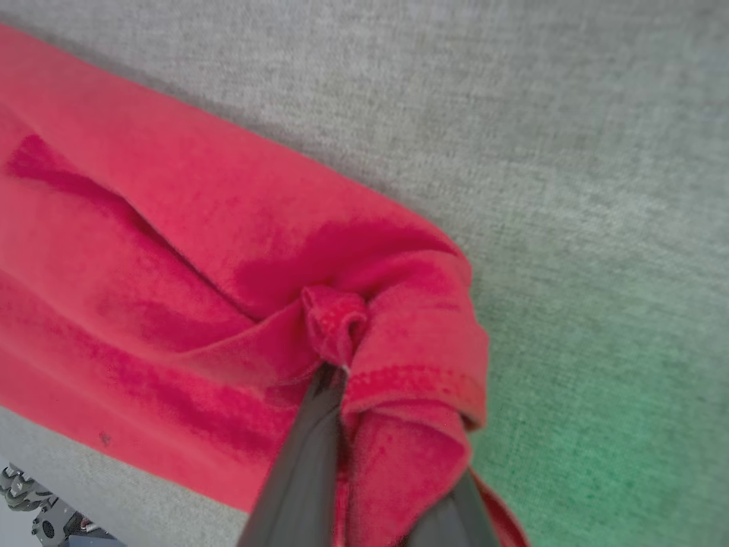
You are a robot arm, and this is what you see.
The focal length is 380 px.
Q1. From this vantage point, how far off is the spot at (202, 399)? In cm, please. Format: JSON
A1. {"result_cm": 11.5}

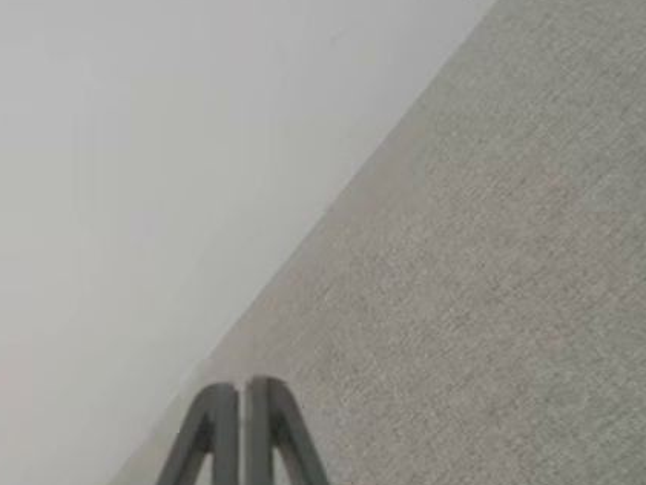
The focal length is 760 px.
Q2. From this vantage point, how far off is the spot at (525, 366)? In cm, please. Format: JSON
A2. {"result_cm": 24.2}

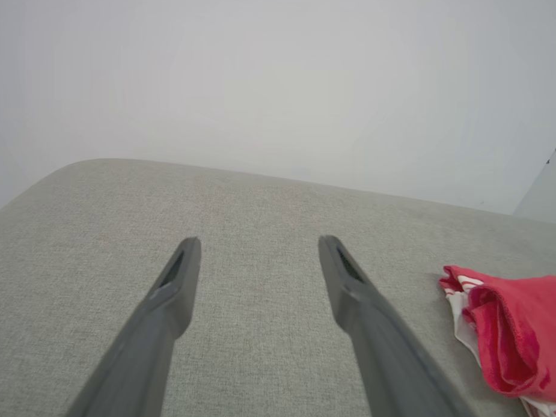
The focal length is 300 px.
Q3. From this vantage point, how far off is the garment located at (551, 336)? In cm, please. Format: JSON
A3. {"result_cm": 23.1}

